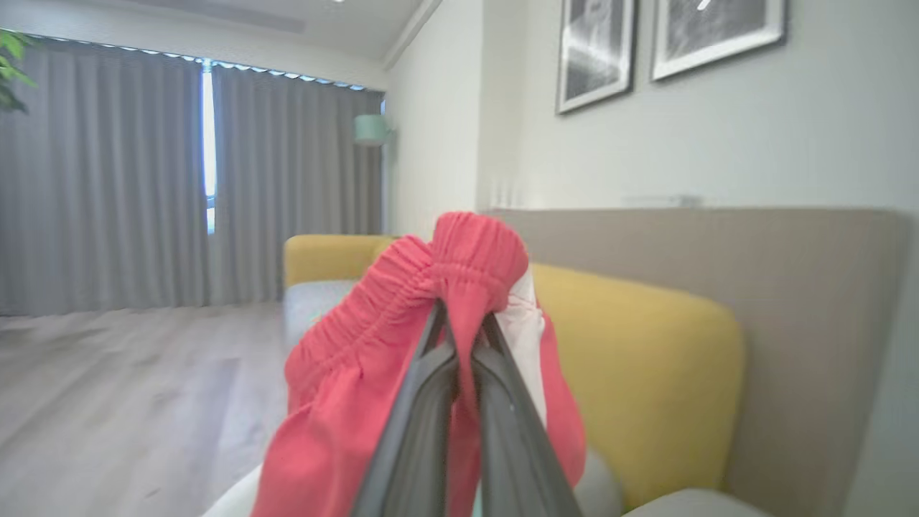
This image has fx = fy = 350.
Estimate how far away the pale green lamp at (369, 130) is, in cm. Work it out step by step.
Physical span ≈ 30.4 cm
Edges: (354, 130), (390, 130)
Span in the image = 390 − 354 = 36 px
Depth = focal length × physical span ÷ span in the image = 350 × 30.4 ÷ 36 = 295.6 cm
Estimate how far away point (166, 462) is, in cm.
110.8
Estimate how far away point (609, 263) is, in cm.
116.0
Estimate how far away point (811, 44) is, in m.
0.863
